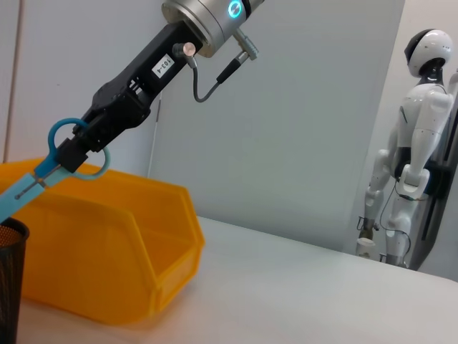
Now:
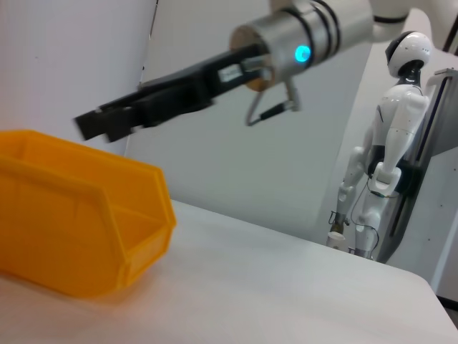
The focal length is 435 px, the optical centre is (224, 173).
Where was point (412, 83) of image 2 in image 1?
[434, 82]
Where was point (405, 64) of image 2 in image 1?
[426, 63]
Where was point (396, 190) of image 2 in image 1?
[426, 192]
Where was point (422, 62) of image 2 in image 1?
[443, 60]
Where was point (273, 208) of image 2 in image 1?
[301, 219]
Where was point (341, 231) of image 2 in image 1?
[371, 237]
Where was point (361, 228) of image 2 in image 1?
[392, 233]
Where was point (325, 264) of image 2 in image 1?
[359, 276]
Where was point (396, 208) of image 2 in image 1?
[426, 211]
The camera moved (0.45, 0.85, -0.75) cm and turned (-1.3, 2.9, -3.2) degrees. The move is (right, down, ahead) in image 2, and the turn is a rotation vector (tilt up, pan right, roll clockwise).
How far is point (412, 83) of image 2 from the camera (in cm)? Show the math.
Same point in image 1: (434, 82)
Lens distortion: small
Without the rotation = (434, 82) rotated by (1.3, -2.9, 3.2) degrees = (413, 85)
Parallax in y = 85 - 83 = 2 px, too small to triangulate
Depth by eye ≈ 204.7 cm
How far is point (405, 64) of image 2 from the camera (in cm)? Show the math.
Same point in image 1: (426, 63)
Lens distortion: small
Without the rotation = (426, 63) rotated by (1.3, -2.9, 3.2) degrees = (407, 66)
Parallax in x = 407 - 405 = 2 px, too small to triangulate
Depth by eye ≈ 206.5 cm
